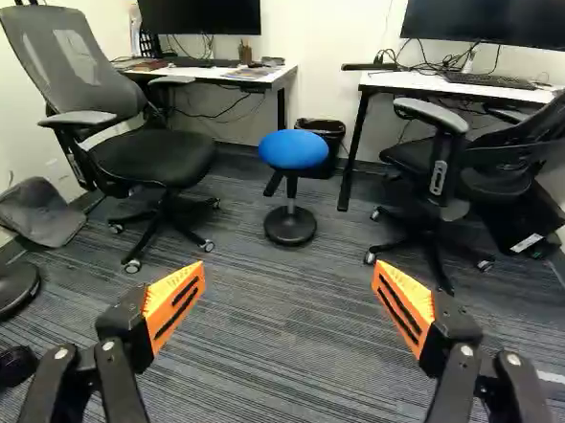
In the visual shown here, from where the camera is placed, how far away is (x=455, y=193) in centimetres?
84.7

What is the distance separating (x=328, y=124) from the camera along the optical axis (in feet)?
5.806

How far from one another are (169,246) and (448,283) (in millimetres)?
1477

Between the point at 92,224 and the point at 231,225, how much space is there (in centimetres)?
89.3

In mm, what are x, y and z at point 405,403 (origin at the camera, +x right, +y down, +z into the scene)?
(430, 672, 769)

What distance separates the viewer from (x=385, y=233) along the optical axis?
55.30 inches

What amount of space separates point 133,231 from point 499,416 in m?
1.669

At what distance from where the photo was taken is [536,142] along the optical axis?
67.3cm

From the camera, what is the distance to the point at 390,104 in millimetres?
1620

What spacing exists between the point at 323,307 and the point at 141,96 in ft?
4.424

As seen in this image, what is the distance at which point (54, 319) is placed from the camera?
98.0 centimetres

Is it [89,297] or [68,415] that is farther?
[89,297]

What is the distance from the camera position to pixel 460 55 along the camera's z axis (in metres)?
1.306

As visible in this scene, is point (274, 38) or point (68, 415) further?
point (274, 38)

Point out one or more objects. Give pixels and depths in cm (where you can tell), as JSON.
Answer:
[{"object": "bin", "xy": [325, 130]}, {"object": "blue stool", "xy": [293, 150], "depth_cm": 98.2}]

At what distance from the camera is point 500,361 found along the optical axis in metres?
0.098

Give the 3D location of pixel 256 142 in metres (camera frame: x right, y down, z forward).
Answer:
(-0.244, -0.639, 2.115)

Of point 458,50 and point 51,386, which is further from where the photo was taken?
point 458,50
